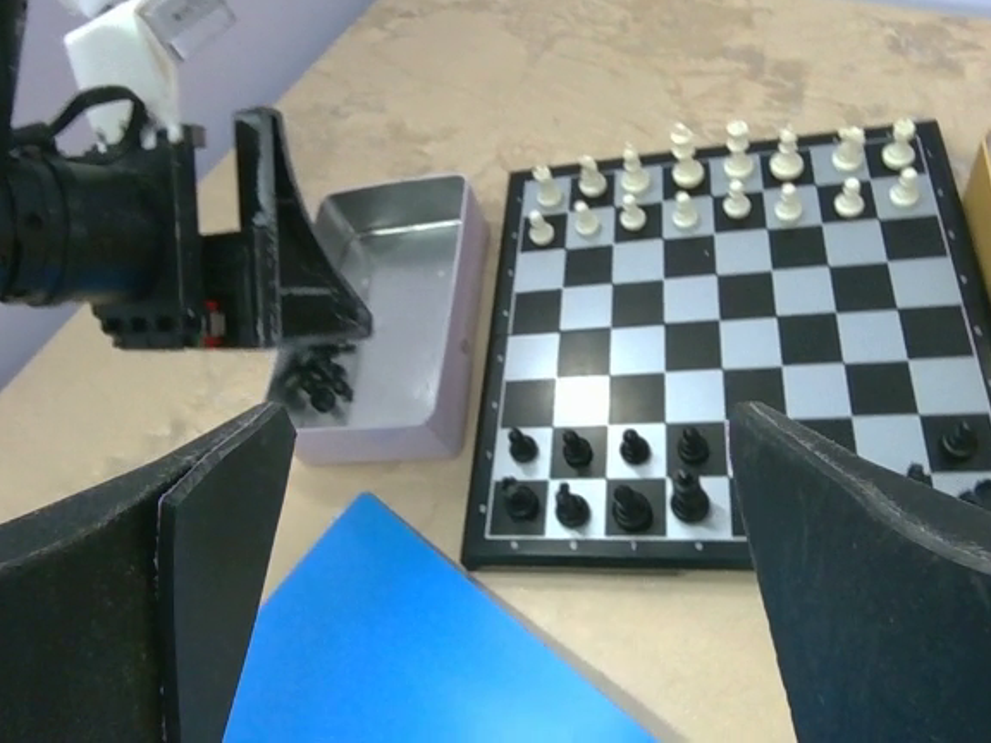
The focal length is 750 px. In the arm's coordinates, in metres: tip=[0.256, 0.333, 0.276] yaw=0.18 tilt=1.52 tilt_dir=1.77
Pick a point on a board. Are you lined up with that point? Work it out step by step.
Board: pixel (814, 313)
Going straight down, the gripper lands at: (668, 682)
Offset right in the picture ≈ 0.104 m
Offset up in the picture ≈ 0.181 m
Picture right, in the arm's axes = (cos(yaw), sin(yaw)) = (cos(0.18), sin(0.18)) = (0.984, 0.179)
Picture up, in the arm's axes = (-sin(yaw), cos(yaw)) = (-0.179, 0.984)
Move = offset right · picture right + offset up · picture up = 0.104 · (0.984, 0.179) + 0.181 · (-0.179, 0.984) = (0.070, 0.197) m
Target = tip + move = (0.256, 0.333) + (0.070, 0.197) = (0.326, 0.530) m
Distance to move = √(0.070² + 0.197²) = 0.209 m
Lined up (within 0.02 m)? 0.209 ≥ 0.02, so no
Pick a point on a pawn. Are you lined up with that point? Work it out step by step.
Pawn: pixel (849, 205)
Going straight down, the gripper lands at: (668, 682)
Offset right in the picture ≈ 0.138 m
Offset up in the picture ≈ 0.249 m
Picture right, in the arm's axes = (cos(yaw), sin(yaw)) = (cos(0.18), sin(0.18)) = (0.984, 0.179)
Picture up, in the arm's axes = (-sin(yaw), cos(yaw)) = (-0.179, 0.984)
Move = offset right · picture right + offset up · picture up = 0.138 · (0.984, 0.179) + 0.249 · (-0.179, 0.984) = (0.091, 0.270) m
Target = tip + move = (0.256, 0.333) + (0.091, 0.270) = (0.347, 0.603) m
Distance to move = √(0.091² + 0.270²) = 0.285 m
Lined up (within 0.02 m)? 0.285 ≥ 0.02, so no
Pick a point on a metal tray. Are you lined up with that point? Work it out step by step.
Metal tray: pixel (403, 227)
Going straight down, the gripper lands at: (668, 682)
Offset right in the picture ≈ -0.158 m
Offset up in the picture ≈ 0.317 m
Picture right, in the arm's axes = (cos(yaw), sin(yaw)) = (cos(0.18), sin(0.18)) = (0.984, 0.179)
Picture up, in the arm's axes = (-sin(yaw), cos(yaw)) = (-0.179, 0.984)
Move = offset right · picture right + offset up · picture up = -0.158 · (0.984, 0.179) + 0.317 · (-0.179, 0.984) = (-0.212, 0.284) m
Target = tip + move = (0.256, 0.333) + (-0.212, 0.284) = (0.044, 0.617) m
Distance to move = √((-0.212)² + 0.284²) = 0.354 m
Lined up (within 0.02 m)? 0.354 ≥ 0.02, so no
